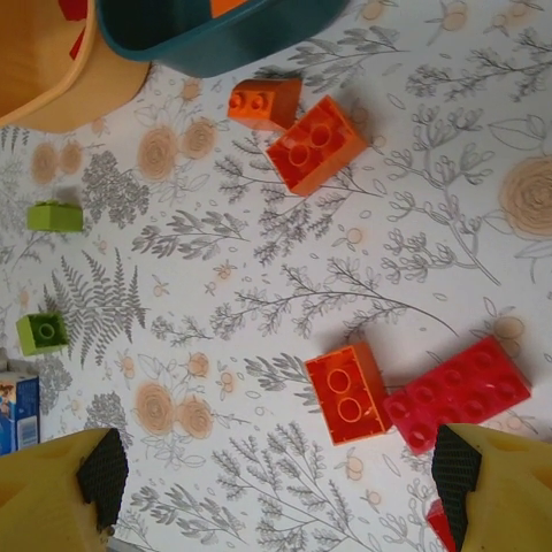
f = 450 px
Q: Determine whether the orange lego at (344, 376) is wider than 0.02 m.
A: yes
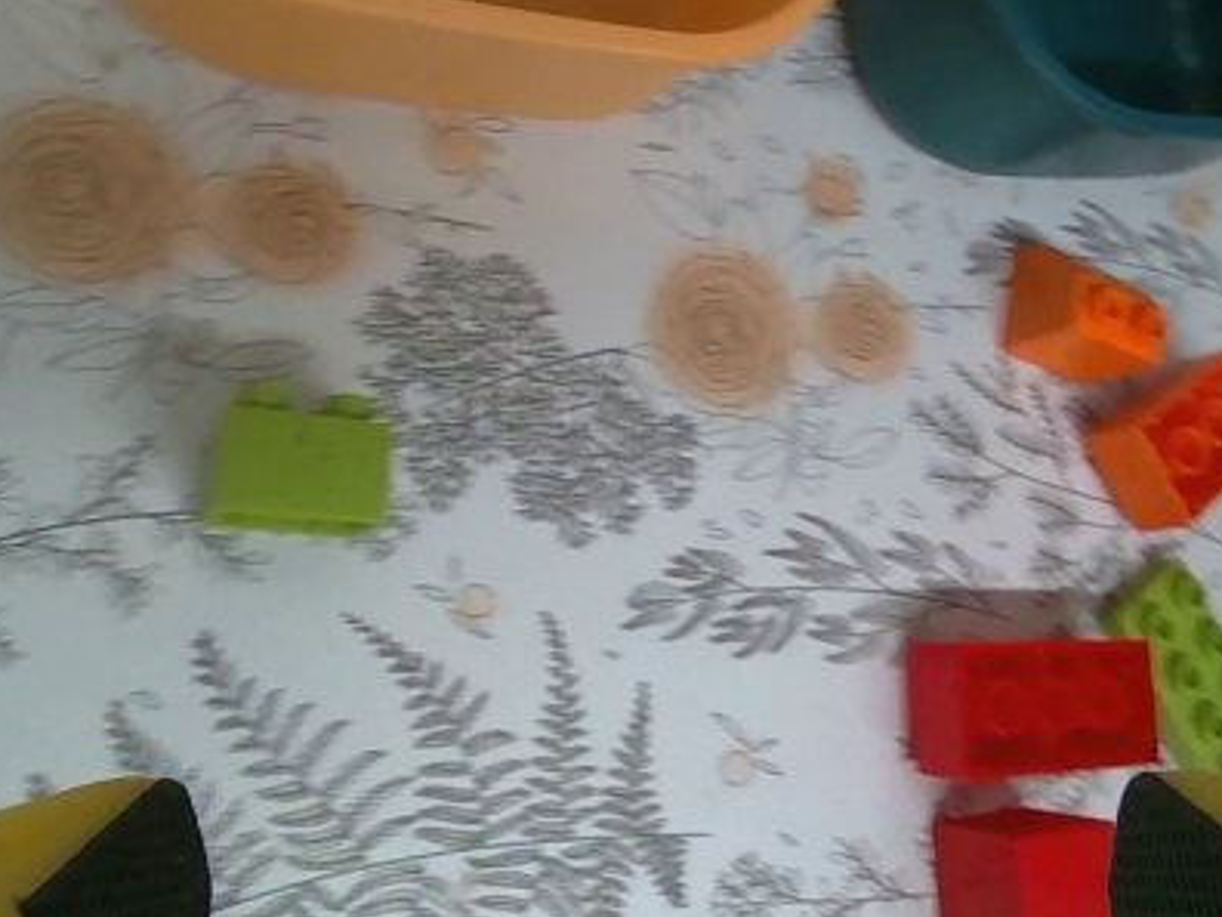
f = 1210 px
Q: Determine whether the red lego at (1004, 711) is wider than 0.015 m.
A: yes
